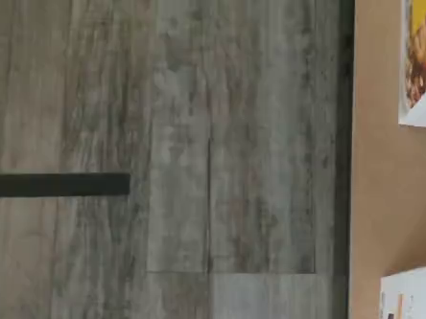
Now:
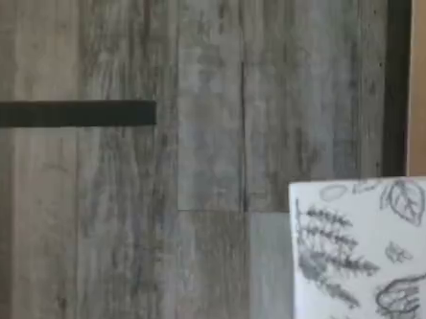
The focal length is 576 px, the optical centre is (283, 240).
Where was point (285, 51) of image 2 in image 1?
[247, 130]
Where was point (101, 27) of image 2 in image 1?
[82, 109]
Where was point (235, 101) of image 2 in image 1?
[202, 173]
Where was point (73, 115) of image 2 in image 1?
[53, 186]
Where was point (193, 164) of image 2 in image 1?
[162, 230]
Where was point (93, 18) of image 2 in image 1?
[76, 101]
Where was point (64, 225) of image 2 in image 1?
[40, 286]
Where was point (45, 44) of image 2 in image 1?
[31, 124]
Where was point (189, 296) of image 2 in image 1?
out of view
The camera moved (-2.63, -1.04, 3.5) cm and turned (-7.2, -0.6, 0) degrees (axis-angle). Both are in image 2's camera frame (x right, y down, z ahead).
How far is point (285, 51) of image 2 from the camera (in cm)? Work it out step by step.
Same point in image 1: (247, 130)
Lens distortion: small
Without the rotation = (247, 130) rotated by (7.2, 0.6, 0) degrees = (252, 53)
Parallax in x = 252 - 285 = -33 px
Pixels from centre = 252 - 283 = -31 px
Depth = (focal length · move right - pixels from centre · move ahead) / parallax = (576 · (-2.63) - (-31) · 3.5) / (-33) = (-1514.88 - (-108.5)) / (-33) = -1406.38 / (-33) = 42.6 cm
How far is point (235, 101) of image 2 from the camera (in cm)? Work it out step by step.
Same point in image 1: (202, 173)
Lens distortion: small
Without the rotation = (202, 173) rotated by (7.2, 0.6, 0) degrees = (206, 98)
Parallax in x = 206 - 235 = -29 px
Pixels from centre = 206 - 283 = -77 px
Depth = (focal length · move right - pixels from centre · move ahead) / parallax = (576 · (-2.63) - (-77) · 3.5) / (-29) = (-1514.88 - (-269.5)) / (-29) = -1245.38 / (-29) = 42.9 cm
